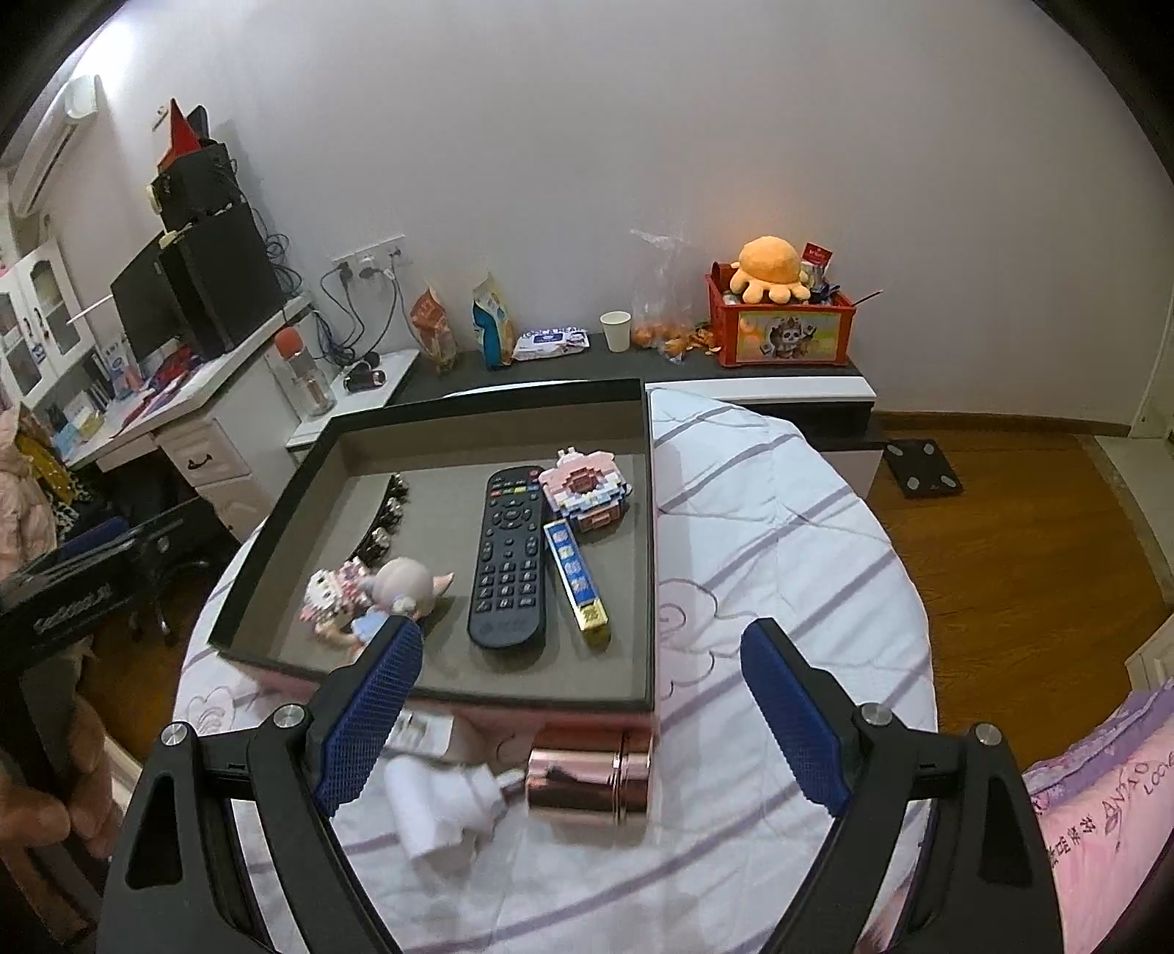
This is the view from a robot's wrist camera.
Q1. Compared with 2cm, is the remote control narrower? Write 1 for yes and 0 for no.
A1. 0

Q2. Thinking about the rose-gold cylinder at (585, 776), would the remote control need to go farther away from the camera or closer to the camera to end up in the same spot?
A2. Closer.

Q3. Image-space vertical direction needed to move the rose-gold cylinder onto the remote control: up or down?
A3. Up.

